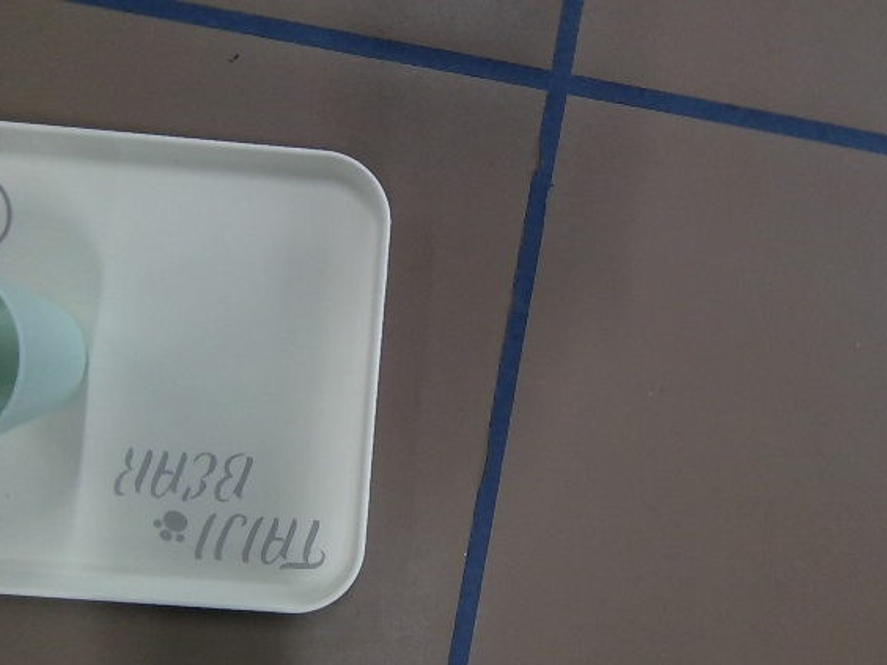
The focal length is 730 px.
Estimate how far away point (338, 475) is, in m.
0.359
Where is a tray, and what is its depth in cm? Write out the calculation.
Pixel: (202, 475)
Endpoints: (122, 601), (156, 136)
Size in pixels = √((156 - 122)² + (601 - 136)²) = 466 px
Actual size ≈ 22.5 cm
Depth = focal length × actual size / size in pixels = 730 × 22.5 / 466 = 35.2 cm
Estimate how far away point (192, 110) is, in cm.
35.4
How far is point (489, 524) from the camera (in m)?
0.366
